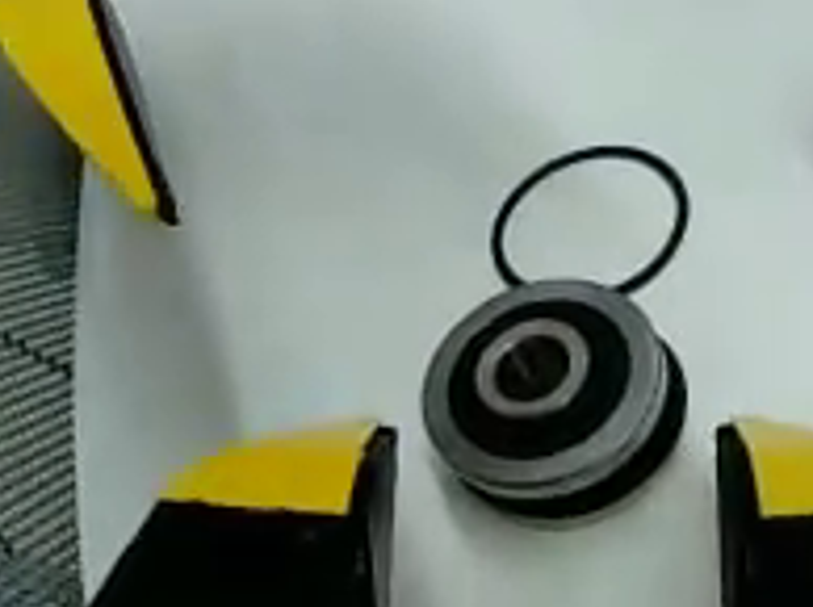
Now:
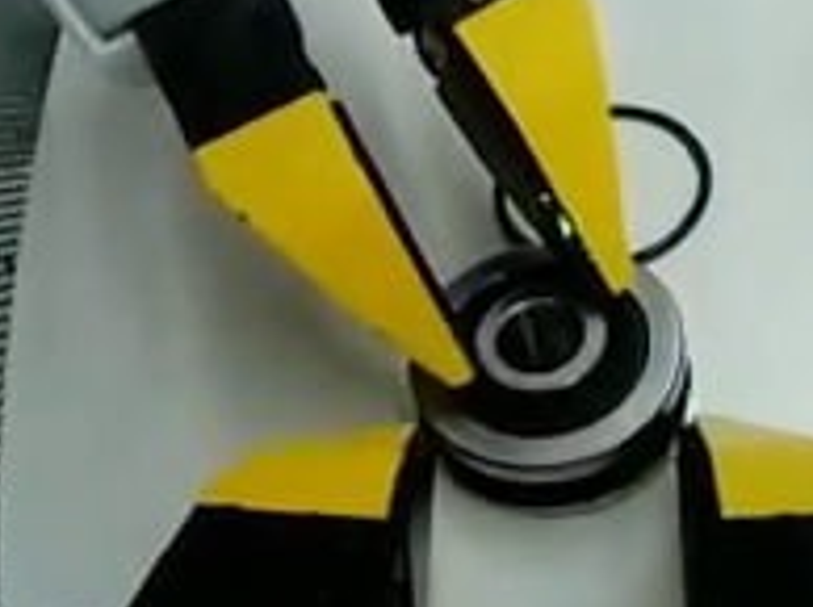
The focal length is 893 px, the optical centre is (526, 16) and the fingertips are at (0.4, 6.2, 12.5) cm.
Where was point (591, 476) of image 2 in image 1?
[587, 489]
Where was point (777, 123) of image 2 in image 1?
[737, 139]
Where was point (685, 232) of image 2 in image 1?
[667, 257]
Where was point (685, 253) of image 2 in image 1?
[667, 276]
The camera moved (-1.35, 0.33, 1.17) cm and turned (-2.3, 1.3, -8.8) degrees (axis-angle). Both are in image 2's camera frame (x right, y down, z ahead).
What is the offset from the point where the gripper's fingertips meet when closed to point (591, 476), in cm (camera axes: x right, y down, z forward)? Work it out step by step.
In image 1: (587, 489)
Lens distortion: too large to triangulate
Depth by eye ≈ 11.2 cm
Right of the camera ≈ 0.9 cm
Down from the camera ≈ 6.4 cm
From the fingertips = (right, down, depth) - fingertips = (0.9, 6.4, 11.2) - (0.4, 6.2, 12.5) = (0.5, 0.2, -1.3) cm
Between the fingers? yes
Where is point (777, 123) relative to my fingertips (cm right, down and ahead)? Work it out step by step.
In image 1: (737, 139)
Lens distortion: small
Corrected for the turn = (737, 139) rotated by (2.3, -1.3, 8.8) degrees = (696, 131)
Shift in x = 696 - 777 = -81 px
Pixels from centre = 696 - 526 = 170 px
Depth = (focal length · move right - pixels from centre · move ahead) / shift = (893 · (-1.35) - 170 · 1.17) / (-81) = (-1205.55 - 198.9) / (-81) = -1404.45 / (-81) = 17.3 cm
Right of the camera ≈ 5.1 cm
Down from the camera ≈ 2.2 cm
From the fingertips = (right, down, depth) - fingertips = (5.1, 2.2, 17.3) - (0.4, 6.2, 12.5) = (4.7, -4.0, 4.8) cm
Between the fingers? no
